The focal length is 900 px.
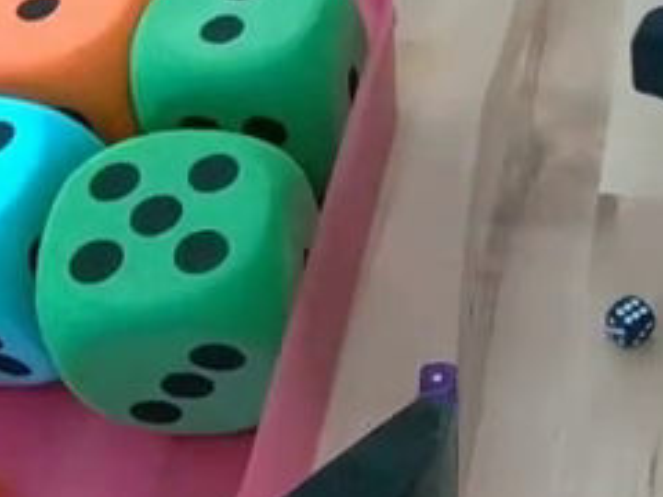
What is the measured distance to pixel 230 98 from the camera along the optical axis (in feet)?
1.134

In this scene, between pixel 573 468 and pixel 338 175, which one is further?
pixel 338 175

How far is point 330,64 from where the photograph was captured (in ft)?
1.151

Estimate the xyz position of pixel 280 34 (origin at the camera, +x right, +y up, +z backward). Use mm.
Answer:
(-17, 80, -348)

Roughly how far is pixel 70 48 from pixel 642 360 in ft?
0.810

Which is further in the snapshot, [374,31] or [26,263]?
[374,31]

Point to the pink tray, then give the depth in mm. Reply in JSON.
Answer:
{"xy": [313, 407], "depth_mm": 318}

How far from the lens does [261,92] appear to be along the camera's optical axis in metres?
0.344

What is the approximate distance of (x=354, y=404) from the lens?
1.094ft

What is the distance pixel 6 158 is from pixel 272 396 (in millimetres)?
131

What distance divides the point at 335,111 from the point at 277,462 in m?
0.141

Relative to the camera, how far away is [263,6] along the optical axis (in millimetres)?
358

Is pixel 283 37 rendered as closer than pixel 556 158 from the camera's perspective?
Yes

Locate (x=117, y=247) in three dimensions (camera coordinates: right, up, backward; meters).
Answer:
(-0.064, 0.000, -0.295)

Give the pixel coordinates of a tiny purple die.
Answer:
(437,382)

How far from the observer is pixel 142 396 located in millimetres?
311

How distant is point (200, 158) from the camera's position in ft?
1.024

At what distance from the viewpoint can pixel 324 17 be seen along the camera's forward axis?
355 millimetres

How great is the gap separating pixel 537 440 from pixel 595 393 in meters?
0.028
